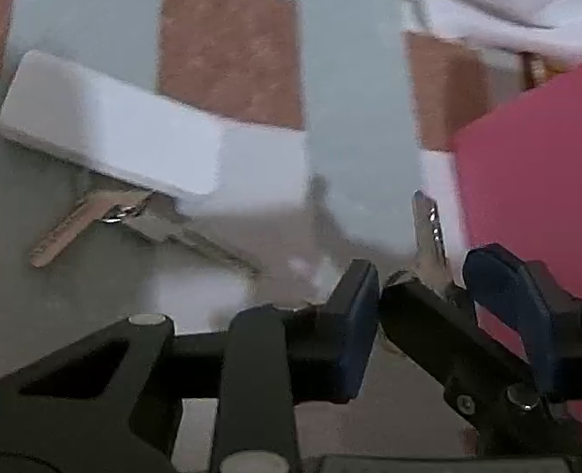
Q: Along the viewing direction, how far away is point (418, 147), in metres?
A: 0.317 metres.
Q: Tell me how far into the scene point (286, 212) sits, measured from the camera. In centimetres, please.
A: 27.1 centimetres.
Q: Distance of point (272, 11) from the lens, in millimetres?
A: 294 millimetres.
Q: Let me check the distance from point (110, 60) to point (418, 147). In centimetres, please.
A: 15.3 centimetres.
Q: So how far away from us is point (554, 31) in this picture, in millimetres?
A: 360 millimetres.
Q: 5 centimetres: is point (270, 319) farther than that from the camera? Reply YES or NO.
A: YES.
